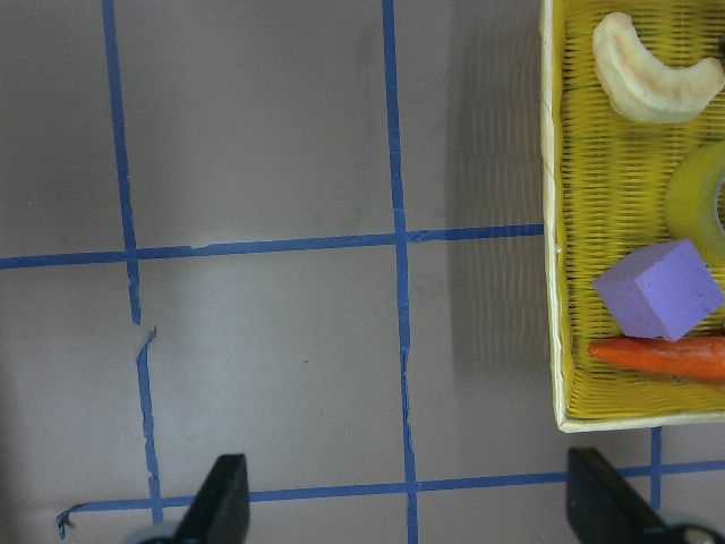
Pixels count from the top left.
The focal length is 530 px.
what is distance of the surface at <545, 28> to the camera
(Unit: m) 0.396 m
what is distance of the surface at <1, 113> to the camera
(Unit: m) 0.459 m
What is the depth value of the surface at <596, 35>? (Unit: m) 0.432 m
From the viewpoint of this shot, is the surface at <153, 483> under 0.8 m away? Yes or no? yes
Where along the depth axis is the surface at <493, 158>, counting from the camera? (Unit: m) 0.469 m
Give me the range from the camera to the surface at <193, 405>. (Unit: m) 0.488 m
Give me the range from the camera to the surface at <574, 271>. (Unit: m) 0.470 m
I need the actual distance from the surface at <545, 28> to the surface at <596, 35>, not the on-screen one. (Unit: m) 0.066 m
